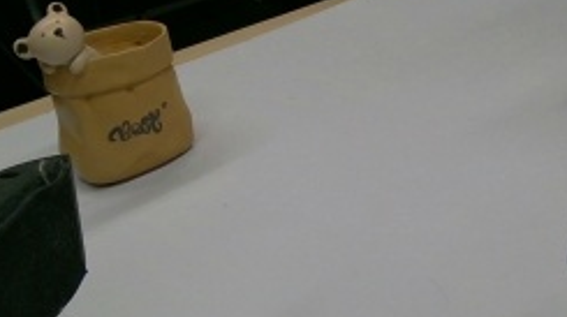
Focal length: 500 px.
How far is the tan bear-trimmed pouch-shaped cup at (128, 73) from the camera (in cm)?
28.7
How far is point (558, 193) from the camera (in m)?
0.24
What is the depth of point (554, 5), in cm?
46.7
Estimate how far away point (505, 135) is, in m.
0.29
